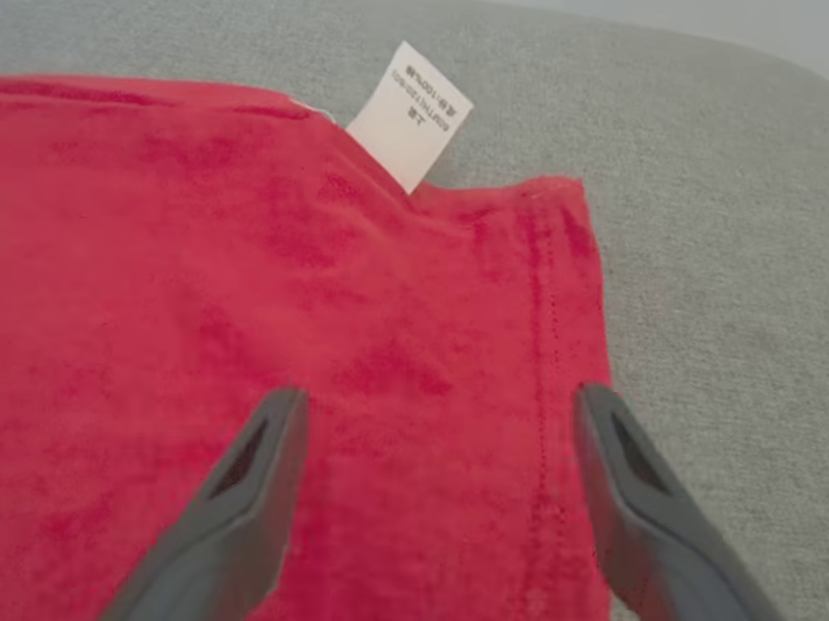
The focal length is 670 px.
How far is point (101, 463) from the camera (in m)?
0.128
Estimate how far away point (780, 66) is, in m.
0.336
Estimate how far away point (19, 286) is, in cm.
14.9
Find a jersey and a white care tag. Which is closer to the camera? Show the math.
Jersey: pixel (0, 258), depth ≈ 15.3 cm
White care tag: pixel (411, 115), depth ≈ 17.4 cm
Depths: 15.3 < 17.4
Closer to the camera: jersey
